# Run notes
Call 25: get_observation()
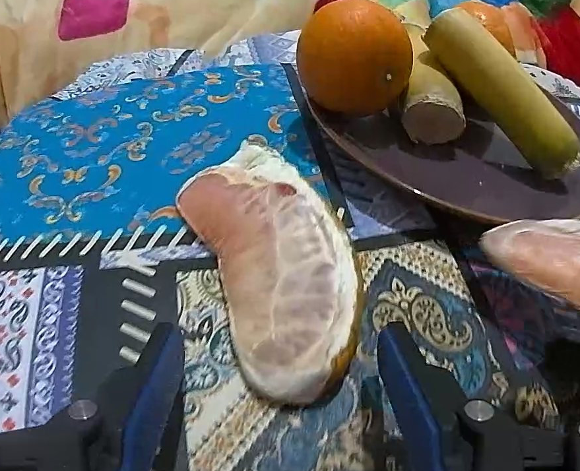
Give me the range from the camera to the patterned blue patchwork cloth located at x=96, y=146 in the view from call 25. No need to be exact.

Maybe 202 mm.

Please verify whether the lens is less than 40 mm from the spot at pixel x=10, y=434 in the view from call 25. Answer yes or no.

no

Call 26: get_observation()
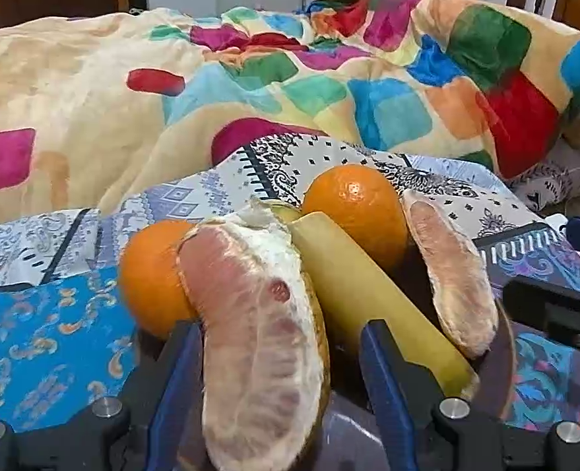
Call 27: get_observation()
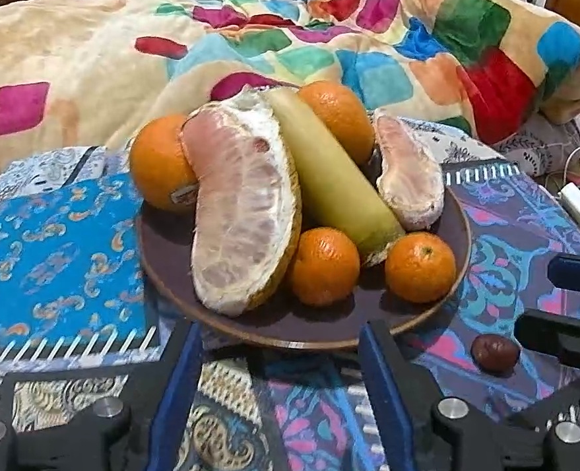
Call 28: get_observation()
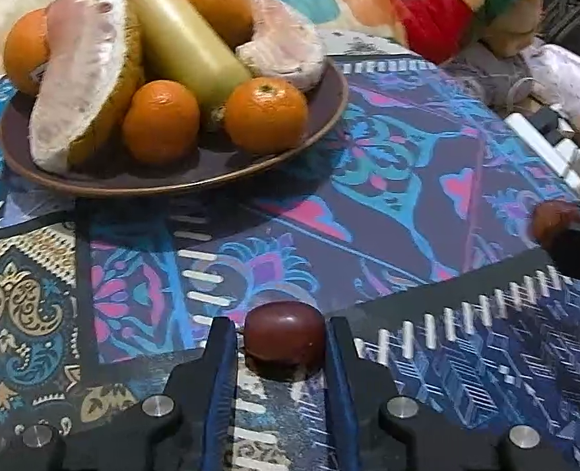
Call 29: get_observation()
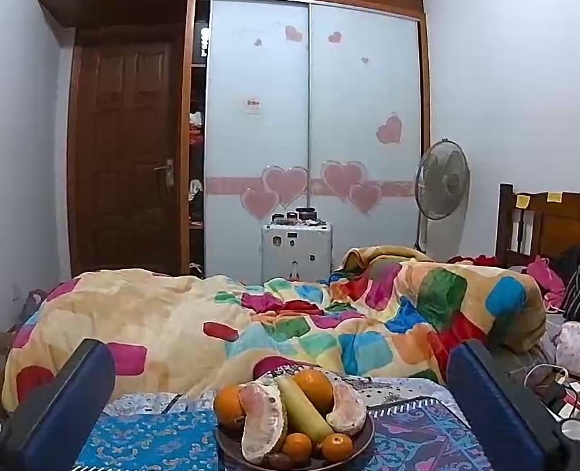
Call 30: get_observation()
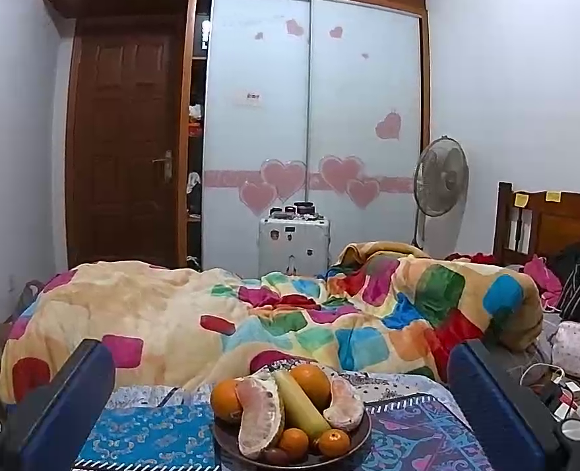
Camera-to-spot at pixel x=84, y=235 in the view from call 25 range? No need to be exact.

I'd say 164 mm.

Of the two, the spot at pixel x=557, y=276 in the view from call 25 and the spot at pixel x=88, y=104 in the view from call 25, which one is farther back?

The more distant is the spot at pixel x=88, y=104 in the view from call 25.

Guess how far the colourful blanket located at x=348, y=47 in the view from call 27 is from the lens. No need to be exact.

It's 595 mm away.

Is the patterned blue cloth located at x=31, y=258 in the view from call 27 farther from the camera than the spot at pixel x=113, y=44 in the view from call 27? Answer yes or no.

no

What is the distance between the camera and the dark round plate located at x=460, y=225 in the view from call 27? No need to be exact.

Roughly 226 mm.

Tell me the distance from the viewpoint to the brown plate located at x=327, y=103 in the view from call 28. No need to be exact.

Depth: 199 mm.

